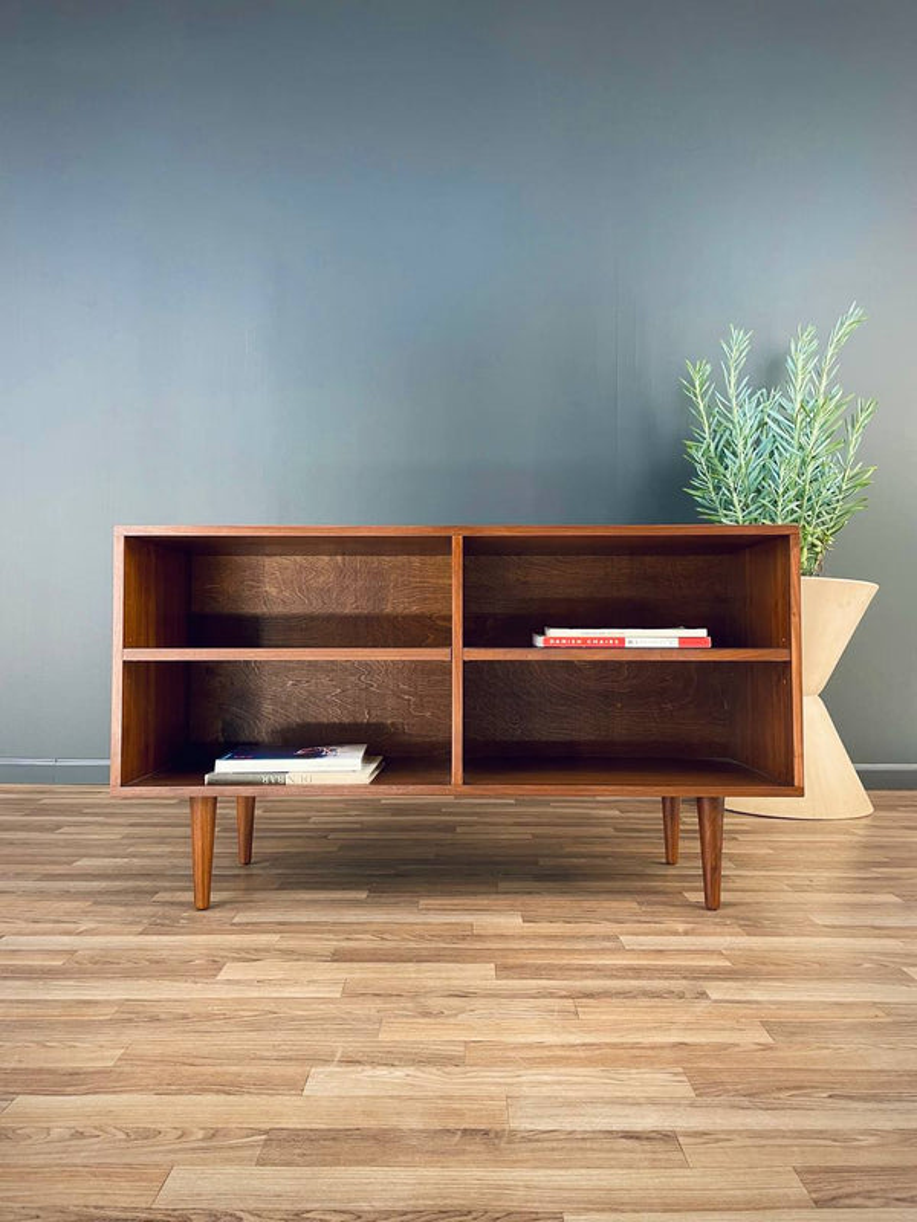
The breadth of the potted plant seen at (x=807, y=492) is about 1.1 feet.
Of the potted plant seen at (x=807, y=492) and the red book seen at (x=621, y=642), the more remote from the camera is the potted plant.
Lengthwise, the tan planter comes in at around 1.7 feet.
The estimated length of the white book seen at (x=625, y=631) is 0.8 feet.
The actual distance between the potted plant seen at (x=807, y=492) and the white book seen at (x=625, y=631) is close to 2.7 feet.
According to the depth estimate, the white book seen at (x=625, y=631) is 5.1 feet from the camera.
